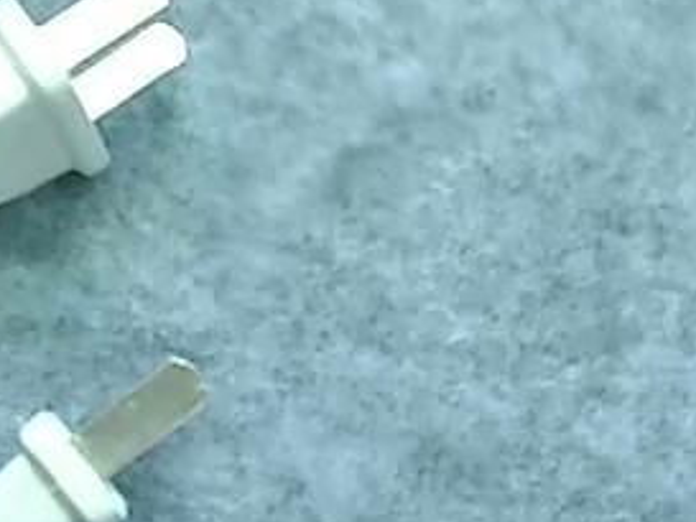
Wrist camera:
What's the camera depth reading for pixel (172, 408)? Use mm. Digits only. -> 130
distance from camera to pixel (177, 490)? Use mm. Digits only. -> 136
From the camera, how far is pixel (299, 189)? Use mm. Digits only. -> 149
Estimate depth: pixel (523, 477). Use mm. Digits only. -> 147
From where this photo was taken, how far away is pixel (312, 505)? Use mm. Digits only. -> 140
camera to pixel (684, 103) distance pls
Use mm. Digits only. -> 166
